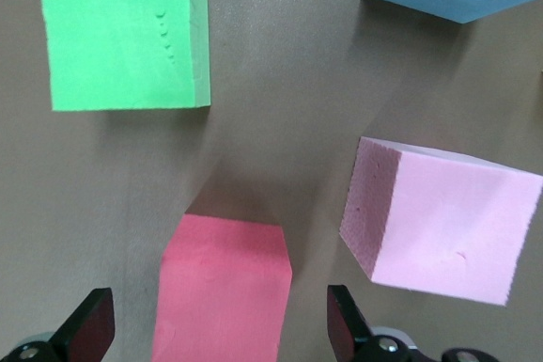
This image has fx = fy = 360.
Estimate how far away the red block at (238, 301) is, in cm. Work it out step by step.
Physical span ~ 5.6 cm
Endpoints: (159, 292), (284, 307)
Apparent span = sqrt((284 - 159)**2 + (307 - 292)**2) = 126 px
Depth = focal length * physical span / apparent span = 360 * 5.6 / 126 = 16.0 cm
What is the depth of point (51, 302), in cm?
22.8
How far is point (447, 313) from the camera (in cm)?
22.7
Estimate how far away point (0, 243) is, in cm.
22.1
